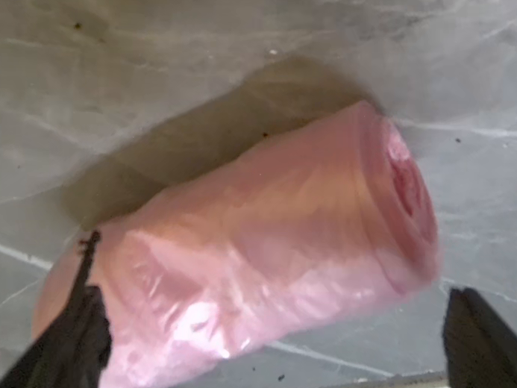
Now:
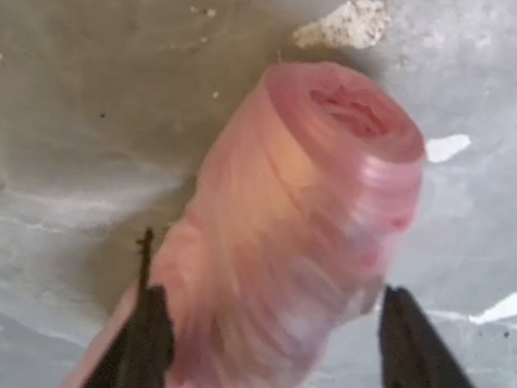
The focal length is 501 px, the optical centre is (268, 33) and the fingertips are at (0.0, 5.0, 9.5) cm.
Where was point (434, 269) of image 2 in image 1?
out of view
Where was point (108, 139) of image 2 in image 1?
out of view
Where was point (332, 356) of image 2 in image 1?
[454, 194]
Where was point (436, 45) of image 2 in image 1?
out of view
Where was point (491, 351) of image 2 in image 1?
out of view
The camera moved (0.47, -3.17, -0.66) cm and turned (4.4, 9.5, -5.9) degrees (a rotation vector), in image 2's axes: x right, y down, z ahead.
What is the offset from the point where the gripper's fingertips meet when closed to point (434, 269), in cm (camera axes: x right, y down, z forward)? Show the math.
Match in image 1: out of view, so can't triangulate
Depth by eye ≈ 13.0 cm
Right of the camera ≈ 4.3 cm
Down from the camera ≈ 5.7 cm
From the fingertips = (right, down, depth) - fingertips = (4.3, 5.7, 13.0) - (0.0, 5.0, 9.5) = (4.3, 0.7, 3.5) cm
Between the fingers? no
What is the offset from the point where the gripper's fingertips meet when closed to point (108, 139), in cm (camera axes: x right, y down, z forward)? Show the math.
Match in image 1: out of view, so can't triangulate
Depth by eye ≈ 11.4 cm
Right of the camera = (x - centre x) × depth / focal length = (108 - 268) × 11.4 / 501 = -3.6 cm
Down from the camera = (y - centre y) × depth / focal length = (139 - 33) × 11.4 / 501 = 2.4 cm
From the fingertips = (right, down, depth) - fingertips = (-3.6, 2.4, 11.4) - (0.0, 5.0, 9.5) = (-3.6, -2.6, 1.9) cm
Between the fingers? no
